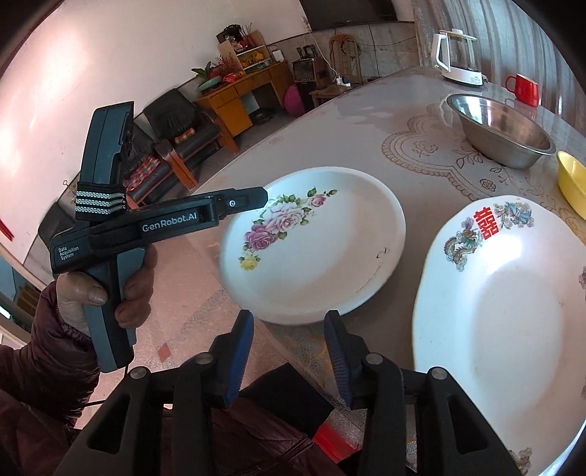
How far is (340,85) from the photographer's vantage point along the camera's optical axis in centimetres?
167.4

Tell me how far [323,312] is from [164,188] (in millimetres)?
2740

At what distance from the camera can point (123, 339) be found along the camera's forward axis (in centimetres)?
13.4

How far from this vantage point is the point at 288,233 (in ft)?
0.662

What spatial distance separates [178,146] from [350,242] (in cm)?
251.6

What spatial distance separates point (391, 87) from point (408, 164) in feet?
1.174

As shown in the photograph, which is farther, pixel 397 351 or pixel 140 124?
pixel 140 124

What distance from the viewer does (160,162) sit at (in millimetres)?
1934

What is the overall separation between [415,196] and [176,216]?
201 millimetres

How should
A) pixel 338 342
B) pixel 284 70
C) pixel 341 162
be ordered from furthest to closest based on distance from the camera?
pixel 284 70 → pixel 341 162 → pixel 338 342

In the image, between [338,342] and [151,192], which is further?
[151,192]

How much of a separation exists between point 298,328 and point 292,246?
0.232 feet

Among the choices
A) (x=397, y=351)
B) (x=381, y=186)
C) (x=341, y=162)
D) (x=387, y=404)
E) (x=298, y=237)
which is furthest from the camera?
(x=341, y=162)

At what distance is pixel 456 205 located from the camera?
0.164 meters

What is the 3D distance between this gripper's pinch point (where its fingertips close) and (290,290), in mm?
41

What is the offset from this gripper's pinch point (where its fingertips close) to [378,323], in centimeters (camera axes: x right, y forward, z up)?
(6.0, 1.0, -0.9)

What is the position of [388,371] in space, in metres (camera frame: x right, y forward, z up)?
(0.036, 0.067, -0.041)

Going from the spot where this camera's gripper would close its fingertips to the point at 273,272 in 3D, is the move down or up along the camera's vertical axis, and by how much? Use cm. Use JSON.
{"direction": "up", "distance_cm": 2.3}

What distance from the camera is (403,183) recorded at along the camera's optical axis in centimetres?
19.9

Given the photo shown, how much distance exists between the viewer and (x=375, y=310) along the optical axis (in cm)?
14.5

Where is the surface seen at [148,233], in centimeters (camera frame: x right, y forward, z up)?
(-7.9, 11.0, 1.3)

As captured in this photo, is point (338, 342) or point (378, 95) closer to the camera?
point (338, 342)

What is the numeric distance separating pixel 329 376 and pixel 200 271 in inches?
54.77

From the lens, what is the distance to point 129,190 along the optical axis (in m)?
1.840

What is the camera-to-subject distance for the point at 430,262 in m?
0.107

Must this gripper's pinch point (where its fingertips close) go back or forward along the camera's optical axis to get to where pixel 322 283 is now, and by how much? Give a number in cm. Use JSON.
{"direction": "forward", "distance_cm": 3.4}

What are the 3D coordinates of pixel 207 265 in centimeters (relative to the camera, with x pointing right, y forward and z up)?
(-8.4, 22.6, -0.9)
